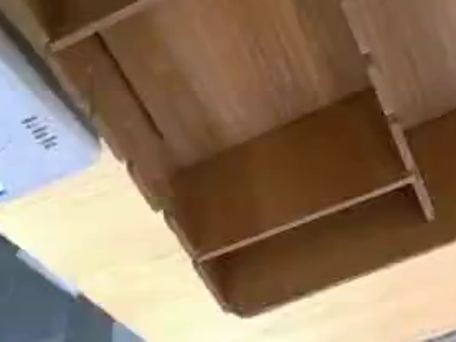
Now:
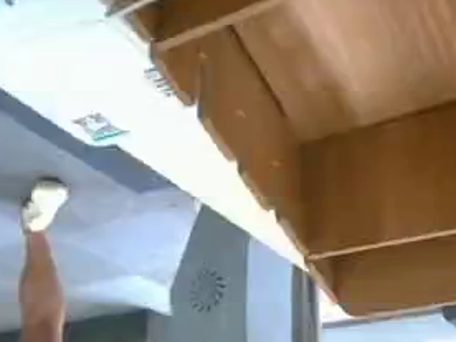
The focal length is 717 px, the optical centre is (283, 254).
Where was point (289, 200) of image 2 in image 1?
[175, 208]
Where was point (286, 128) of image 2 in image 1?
[165, 149]
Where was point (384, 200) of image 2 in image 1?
[260, 200]
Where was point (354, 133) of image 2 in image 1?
[226, 152]
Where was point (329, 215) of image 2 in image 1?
[211, 225]
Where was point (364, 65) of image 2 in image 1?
[230, 93]
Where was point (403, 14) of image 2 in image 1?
[261, 35]
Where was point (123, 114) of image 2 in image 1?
[0, 172]
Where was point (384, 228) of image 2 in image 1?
[263, 222]
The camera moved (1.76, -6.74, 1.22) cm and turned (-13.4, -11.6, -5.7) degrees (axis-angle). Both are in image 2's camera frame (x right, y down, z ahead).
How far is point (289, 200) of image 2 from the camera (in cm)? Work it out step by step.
In image 1: (175, 208)
Lens distortion: small
Corrected for the turn = (175, 208) rotated by (13.4, 11.6, 5.7) degrees = (334, 31)
Parallax in y = 31 - 200 = -169 px
Pixels from centre = 31 - 254 = -223 px
Depth = (focal length * move down - pixels from centre * move ahead) / parallax = (717 * (-6.74) - (-223) * 1.22) / (-169) = (-4832.58 - (-272.06)) / (-169) = -4560.52 / (-169) = 27.0 cm
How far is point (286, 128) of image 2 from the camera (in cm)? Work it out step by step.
In image 1: (165, 149)
Lens distortion: small
Corrected for the turn = (165, 149) rotated by (13.4, 11.6, 5.7) degrees = (329, -34)
Parallax in y = -34 - 128 = -162 px
Pixels from centre = -34 - 254 = -288 px
Depth = (focal length * move down - pixels from centre * move ahead) / parallax = (717 * (-6.74) - (-288) * 1.22) / (-162) = (-4832.58 - (-351.36)) / (-162) = -4481.22 / (-162) = 27.7 cm
